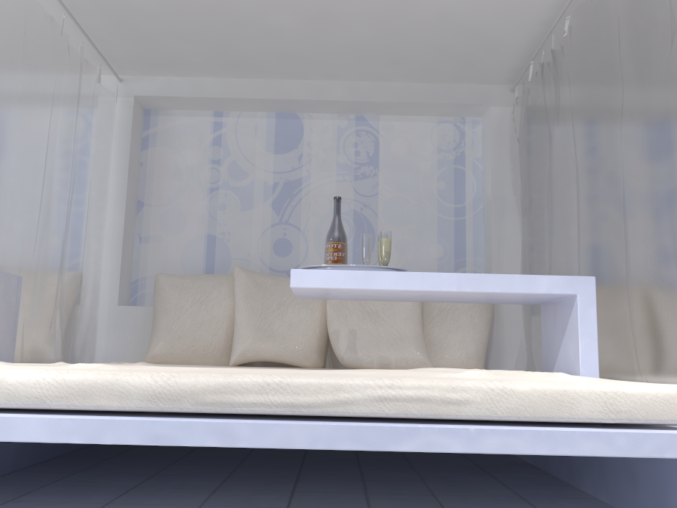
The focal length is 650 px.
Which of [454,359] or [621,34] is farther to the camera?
[454,359]

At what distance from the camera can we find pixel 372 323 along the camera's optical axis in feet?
10.7

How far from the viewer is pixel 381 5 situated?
2901 mm

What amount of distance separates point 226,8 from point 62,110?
2.89 feet

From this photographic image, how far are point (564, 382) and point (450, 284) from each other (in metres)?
0.82

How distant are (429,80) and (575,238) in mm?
1390

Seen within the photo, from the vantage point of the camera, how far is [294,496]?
6.90 feet

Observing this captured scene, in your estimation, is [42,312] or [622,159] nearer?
[622,159]

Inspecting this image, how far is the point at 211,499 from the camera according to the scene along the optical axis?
2.03 m

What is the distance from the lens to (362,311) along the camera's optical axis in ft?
10.8

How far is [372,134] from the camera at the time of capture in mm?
3843

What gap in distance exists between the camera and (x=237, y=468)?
2.62 meters

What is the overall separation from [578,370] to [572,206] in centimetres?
81

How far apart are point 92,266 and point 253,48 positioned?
1384mm

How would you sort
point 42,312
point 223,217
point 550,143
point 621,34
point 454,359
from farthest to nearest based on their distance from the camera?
point 223,217, point 454,359, point 550,143, point 42,312, point 621,34

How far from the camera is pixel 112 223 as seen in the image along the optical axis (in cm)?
354

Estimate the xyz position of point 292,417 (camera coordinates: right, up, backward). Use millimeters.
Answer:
(-108, -388, -1548)

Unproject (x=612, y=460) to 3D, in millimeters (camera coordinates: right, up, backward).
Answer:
(880, -663, -2090)

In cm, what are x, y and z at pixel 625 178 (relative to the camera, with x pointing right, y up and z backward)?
(96, 25, -217)

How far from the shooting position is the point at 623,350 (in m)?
2.22

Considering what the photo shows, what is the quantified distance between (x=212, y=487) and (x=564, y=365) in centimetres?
132

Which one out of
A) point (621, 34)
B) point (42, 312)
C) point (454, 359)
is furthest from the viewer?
point (454, 359)

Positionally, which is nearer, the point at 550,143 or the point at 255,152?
the point at 550,143
